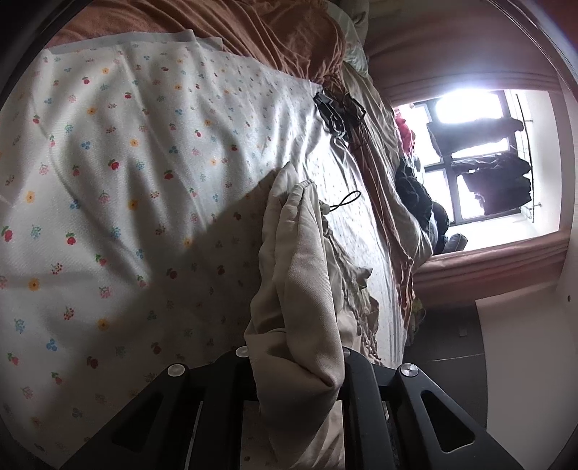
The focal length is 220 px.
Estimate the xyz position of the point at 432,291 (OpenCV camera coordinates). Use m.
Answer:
(1.294, 0.369, 1.697)

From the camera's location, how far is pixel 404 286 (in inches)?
40.81

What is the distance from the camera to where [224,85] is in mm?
209

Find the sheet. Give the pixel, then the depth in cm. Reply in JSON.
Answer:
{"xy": [108, 163], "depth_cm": 10.3}

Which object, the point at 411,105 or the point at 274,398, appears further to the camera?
the point at 411,105

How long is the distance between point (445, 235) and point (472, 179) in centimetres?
63.3

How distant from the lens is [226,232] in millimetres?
185

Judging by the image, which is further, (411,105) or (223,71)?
(411,105)

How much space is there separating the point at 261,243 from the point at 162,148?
0.430ft

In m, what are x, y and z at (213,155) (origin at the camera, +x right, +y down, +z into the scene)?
(-0.071, -0.088, 0.182)

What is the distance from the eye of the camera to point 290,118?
353mm

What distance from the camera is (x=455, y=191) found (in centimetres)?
203.3

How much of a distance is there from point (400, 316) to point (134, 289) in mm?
1129

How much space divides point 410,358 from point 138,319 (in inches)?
83.41

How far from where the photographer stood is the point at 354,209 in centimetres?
59.7

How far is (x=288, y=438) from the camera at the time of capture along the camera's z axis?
70mm

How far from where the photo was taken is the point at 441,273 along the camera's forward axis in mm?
1559

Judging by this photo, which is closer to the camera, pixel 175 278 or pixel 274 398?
pixel 274 398
